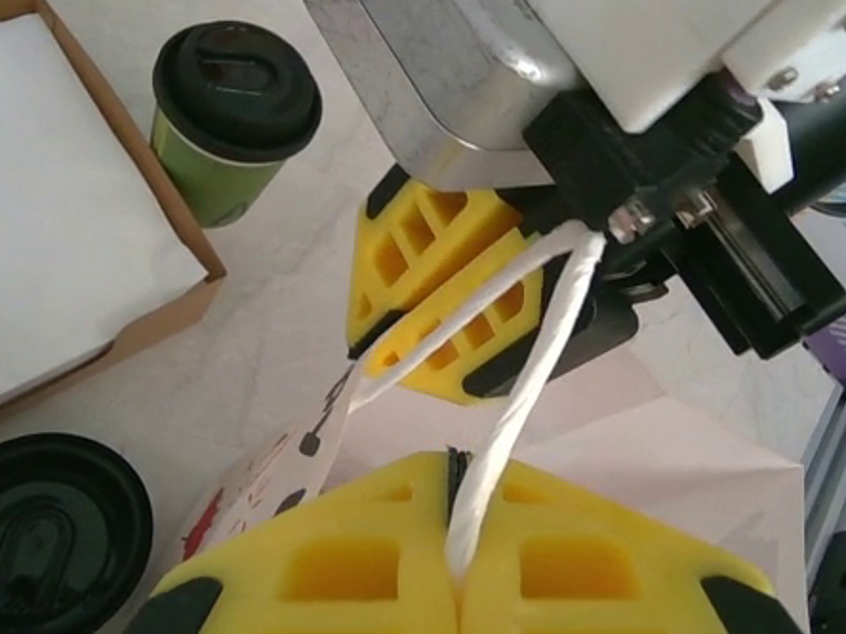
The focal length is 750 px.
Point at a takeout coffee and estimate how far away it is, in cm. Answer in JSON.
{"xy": [237, 136], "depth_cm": 37.3}
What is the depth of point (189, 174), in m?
0.401
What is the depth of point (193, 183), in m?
0.407
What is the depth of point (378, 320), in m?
0.177
